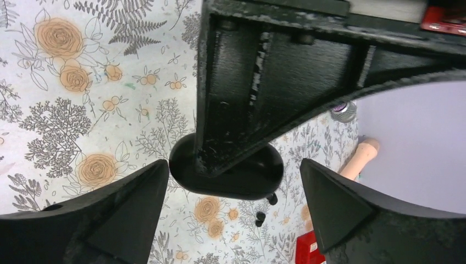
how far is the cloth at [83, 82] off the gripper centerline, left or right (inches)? left by 6.6 inches
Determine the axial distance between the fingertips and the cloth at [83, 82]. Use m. roughly 0.129 meters
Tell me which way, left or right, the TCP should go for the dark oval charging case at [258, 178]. right
